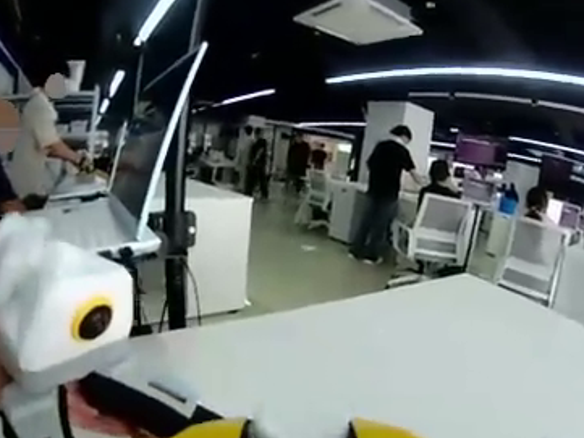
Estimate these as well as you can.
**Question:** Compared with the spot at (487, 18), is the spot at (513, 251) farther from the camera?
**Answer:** No.

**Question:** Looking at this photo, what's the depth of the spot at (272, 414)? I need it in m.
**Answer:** 0.10

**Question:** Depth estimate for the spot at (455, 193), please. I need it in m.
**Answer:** 2.74

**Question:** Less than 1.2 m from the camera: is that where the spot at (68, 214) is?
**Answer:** Yes.

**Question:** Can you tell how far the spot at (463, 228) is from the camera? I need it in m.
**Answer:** 2.66

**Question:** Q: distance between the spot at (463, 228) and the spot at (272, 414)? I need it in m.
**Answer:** 2.95

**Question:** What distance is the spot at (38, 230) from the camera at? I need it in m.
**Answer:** 0.14

